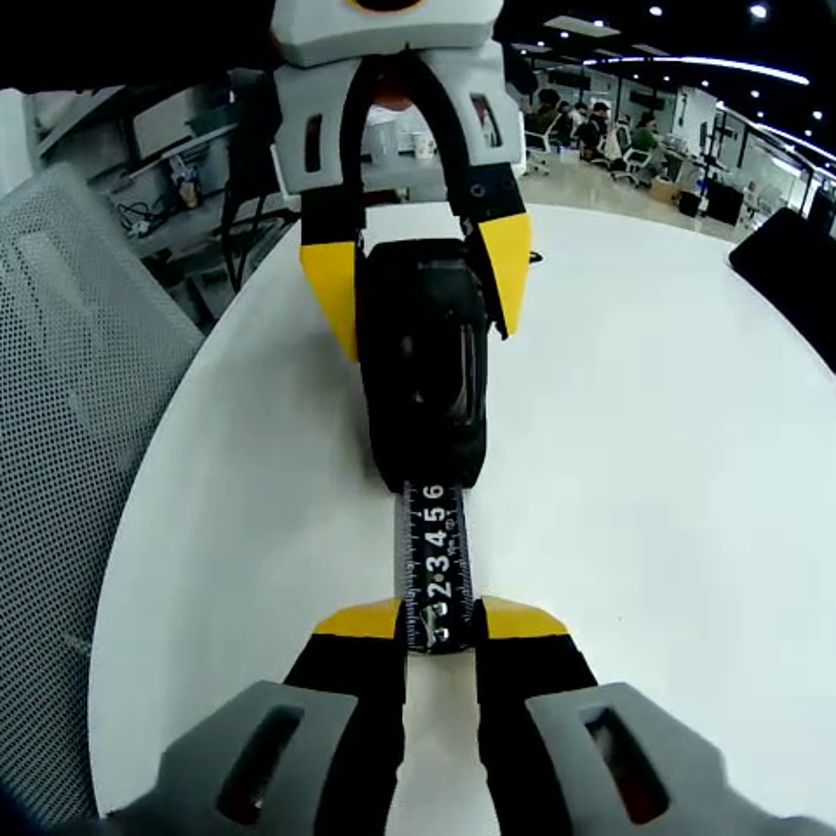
(1) the tape measure seen at (434, 556), width
Solution: 2.4 cm
(2) Please report the distance between the lens and the tape measure seen at (434, 556).
Solution: 12.0 cm
